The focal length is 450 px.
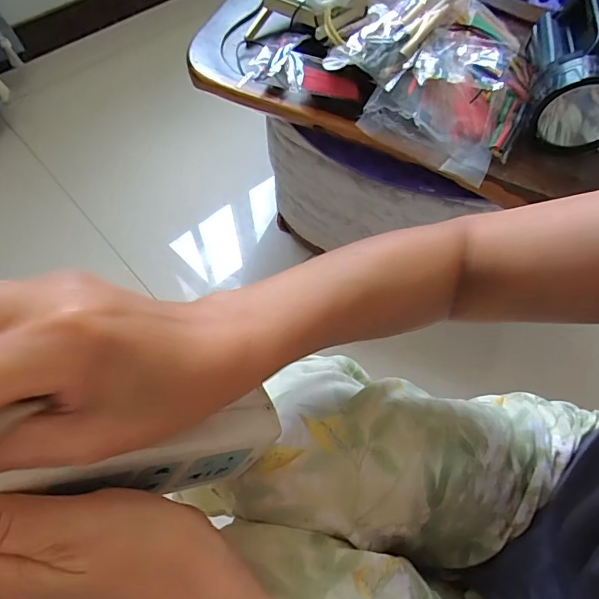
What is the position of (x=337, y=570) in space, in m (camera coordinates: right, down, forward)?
(0.023, 0.160, 0.271)

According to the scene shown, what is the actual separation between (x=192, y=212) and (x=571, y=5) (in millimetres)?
1699

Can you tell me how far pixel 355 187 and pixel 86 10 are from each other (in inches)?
39.70

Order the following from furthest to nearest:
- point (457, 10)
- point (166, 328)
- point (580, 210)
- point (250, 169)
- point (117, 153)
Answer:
point (250, 169), point (117, 153), point (457, 10), point (580, 210), point (166, 328)

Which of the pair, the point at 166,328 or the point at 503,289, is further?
the point at 503,289

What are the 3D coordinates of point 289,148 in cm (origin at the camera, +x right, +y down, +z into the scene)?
(-1.6, -23.0, 68.3)

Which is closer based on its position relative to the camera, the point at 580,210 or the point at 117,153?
the point at 580,210

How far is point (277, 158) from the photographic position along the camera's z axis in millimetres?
725

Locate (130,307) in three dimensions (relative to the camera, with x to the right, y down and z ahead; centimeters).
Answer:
(-6.2, 0.3, 16.6)

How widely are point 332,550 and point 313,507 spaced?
2.8cm

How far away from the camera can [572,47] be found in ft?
1.895

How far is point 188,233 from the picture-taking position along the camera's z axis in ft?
6.912

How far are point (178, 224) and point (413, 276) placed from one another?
1.923 meters

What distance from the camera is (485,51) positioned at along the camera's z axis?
53.4cm

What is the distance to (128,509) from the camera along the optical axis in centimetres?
18.3

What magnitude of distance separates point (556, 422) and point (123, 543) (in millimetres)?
398

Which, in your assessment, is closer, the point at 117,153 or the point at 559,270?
the point at 559,270

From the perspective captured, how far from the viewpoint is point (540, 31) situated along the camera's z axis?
0.580 metres

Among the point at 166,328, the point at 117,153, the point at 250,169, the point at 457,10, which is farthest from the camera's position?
the point at 250,169

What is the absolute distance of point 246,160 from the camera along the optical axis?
1.903 metres

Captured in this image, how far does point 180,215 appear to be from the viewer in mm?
2035

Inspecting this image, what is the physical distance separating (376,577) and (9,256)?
1182mm

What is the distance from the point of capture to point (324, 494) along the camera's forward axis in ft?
0.917
